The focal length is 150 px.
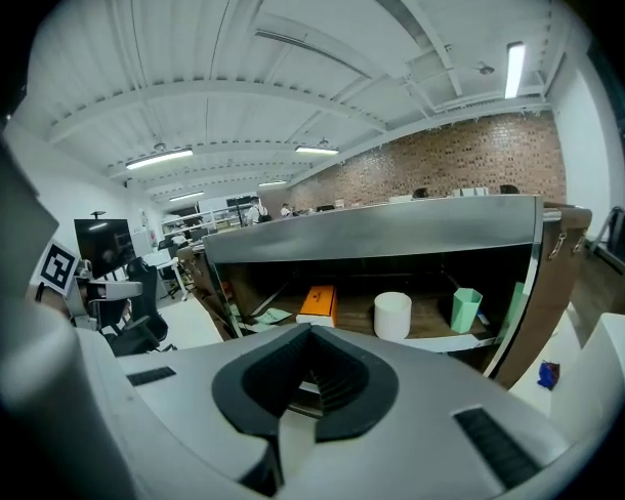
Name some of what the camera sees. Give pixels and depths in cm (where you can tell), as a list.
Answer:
- green cup (466,309)
- orange box (318,302): 39.6 cm
- white tub (392,316): 29.0 cm
- green packet (264,318): 48.3 cm

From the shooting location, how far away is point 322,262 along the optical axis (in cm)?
75.8

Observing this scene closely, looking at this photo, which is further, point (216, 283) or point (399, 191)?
point (399, 191)

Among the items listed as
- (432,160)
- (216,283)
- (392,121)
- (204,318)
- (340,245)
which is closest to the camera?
(340,245)

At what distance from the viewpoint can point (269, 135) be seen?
2.73m

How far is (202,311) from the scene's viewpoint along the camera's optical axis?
191.5 cm

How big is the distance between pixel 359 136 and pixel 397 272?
398.9 cm

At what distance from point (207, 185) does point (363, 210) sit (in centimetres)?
522.8

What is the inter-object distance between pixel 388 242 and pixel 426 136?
3691 mm

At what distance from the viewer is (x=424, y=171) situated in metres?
2.46

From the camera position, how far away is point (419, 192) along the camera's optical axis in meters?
2.02

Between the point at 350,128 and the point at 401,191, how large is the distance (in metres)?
1.77

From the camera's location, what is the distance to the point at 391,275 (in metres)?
0.62

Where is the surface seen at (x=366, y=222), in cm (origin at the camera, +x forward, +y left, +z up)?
(22.0, -8.0, 4.0)

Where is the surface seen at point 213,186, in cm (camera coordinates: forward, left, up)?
(401.1, 297.8, 188.8)

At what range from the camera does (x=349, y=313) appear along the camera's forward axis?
442 mm

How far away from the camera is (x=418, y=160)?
2.50m

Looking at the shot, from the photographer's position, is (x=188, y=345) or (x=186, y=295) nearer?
(x=188, y=345)
